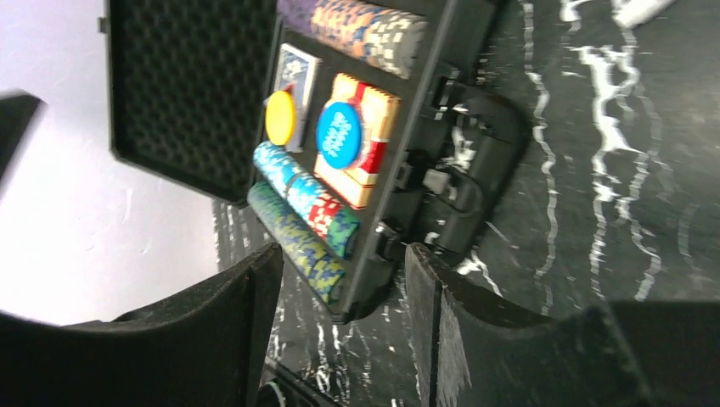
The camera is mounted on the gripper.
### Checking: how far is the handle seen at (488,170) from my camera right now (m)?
0.244 m or so.

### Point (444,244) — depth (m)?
0.272 m.

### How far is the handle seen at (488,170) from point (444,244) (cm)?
I get 6.4 cm.

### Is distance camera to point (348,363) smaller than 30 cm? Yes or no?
No

